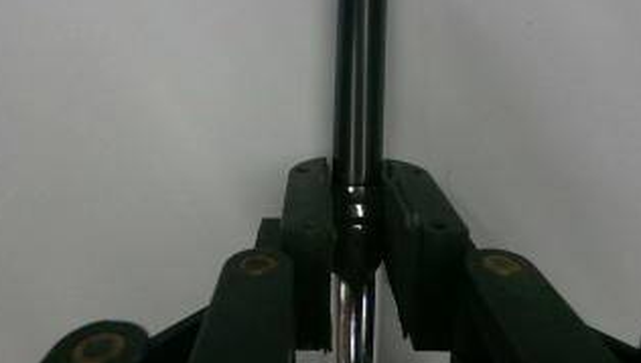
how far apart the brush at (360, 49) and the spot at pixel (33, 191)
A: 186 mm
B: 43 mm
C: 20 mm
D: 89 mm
D
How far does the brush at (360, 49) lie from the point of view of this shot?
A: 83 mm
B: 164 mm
A
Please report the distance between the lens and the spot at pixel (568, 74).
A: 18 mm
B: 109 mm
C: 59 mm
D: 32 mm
B
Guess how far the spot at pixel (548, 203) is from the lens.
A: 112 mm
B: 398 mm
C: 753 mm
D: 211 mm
A
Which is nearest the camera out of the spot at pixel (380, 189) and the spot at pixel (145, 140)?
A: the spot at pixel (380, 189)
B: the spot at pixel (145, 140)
A
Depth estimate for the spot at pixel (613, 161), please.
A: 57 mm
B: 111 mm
B
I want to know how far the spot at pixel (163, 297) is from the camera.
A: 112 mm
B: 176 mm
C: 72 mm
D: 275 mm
A
